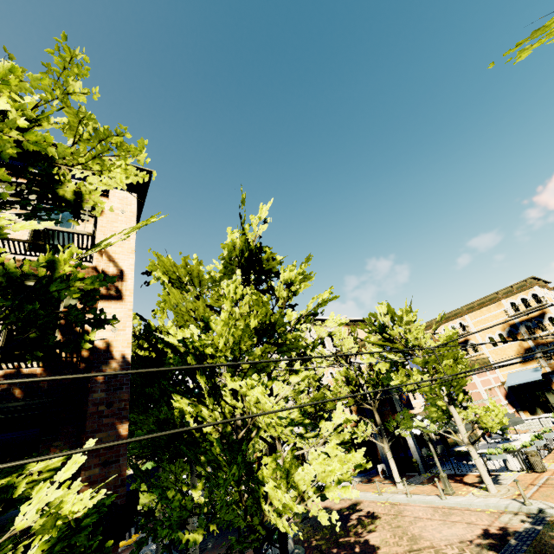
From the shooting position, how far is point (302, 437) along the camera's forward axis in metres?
8.41

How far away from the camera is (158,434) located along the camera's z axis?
2371 mm

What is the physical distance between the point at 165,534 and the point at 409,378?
1338 cm

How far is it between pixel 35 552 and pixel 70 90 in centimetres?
548

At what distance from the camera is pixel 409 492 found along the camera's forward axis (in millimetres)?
15219

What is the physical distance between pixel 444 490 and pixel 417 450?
208 inches

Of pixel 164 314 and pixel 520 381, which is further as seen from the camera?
pixel 520 381

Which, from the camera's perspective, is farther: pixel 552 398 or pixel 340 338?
pixel 552 398

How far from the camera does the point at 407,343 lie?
50.7ft

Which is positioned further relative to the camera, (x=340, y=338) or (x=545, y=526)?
(x=340, y=338)

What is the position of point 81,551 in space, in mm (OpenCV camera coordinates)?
(-1774, 2498, 2518)

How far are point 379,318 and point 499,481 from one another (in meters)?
10.1

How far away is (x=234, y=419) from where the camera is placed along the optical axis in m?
2.76

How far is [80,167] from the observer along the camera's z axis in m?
4.70

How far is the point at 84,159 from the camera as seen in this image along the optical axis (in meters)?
4.66

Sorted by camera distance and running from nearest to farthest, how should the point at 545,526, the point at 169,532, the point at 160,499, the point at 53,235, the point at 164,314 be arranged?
1. the point at 169,532
2. the point at 160,499
3. the point at 53,235
4. the point at 164,314
5. the point at 545,526

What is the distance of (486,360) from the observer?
98.4ft

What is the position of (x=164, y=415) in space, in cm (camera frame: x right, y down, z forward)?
(-436, 537, 1078)

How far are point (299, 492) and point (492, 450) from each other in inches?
624

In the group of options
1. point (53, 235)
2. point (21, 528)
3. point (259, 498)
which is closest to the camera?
point (21, 528)

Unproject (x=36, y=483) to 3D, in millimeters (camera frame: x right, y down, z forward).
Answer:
(-3089, 2655, 3562)

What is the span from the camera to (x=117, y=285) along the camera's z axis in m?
7.93

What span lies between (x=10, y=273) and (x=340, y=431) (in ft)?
29.2
